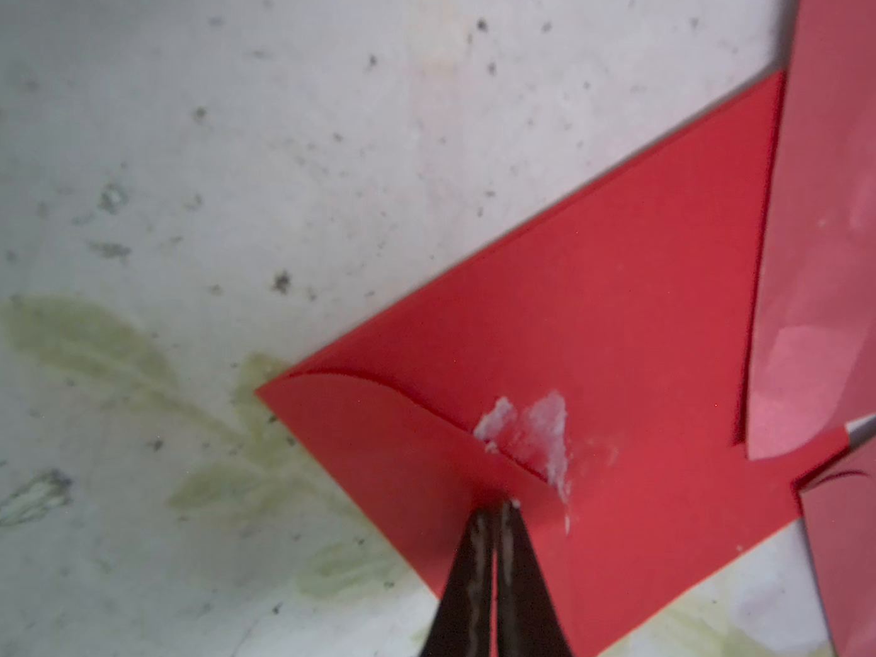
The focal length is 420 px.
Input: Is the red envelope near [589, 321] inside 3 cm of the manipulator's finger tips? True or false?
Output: False
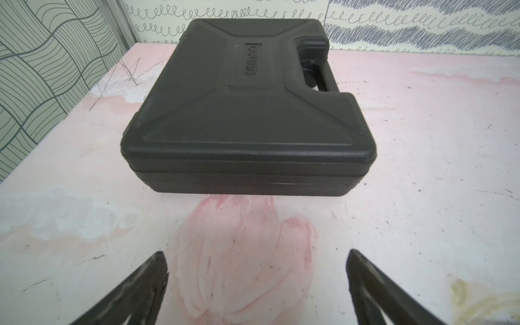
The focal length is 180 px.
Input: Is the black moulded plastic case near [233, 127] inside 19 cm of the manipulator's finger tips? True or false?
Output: True
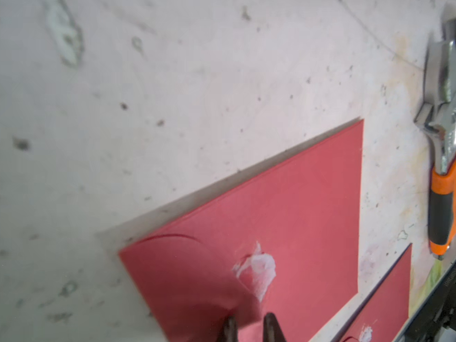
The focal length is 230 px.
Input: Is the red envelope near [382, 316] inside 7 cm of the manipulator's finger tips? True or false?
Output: False
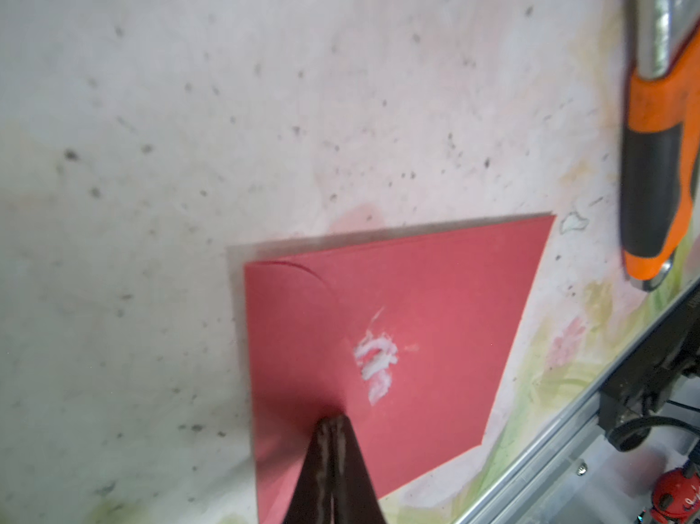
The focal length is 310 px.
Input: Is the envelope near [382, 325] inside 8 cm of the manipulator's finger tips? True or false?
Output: True
